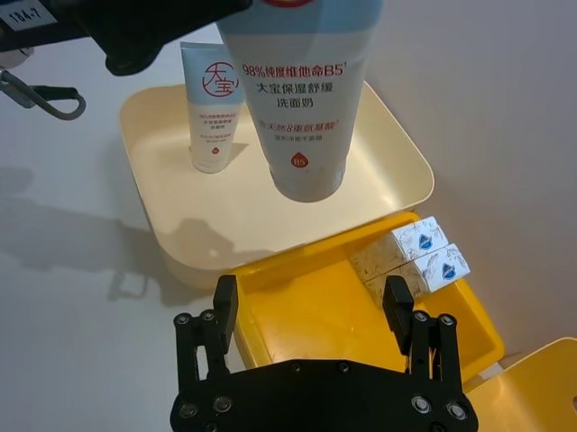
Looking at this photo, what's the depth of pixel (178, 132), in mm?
479 mm
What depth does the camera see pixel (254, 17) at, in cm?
12.6 cm
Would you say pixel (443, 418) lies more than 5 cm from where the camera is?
yes
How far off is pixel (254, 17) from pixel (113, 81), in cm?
46.3 cm
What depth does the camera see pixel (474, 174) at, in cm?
40.5 cm
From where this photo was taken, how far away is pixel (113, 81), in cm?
50.3 cm
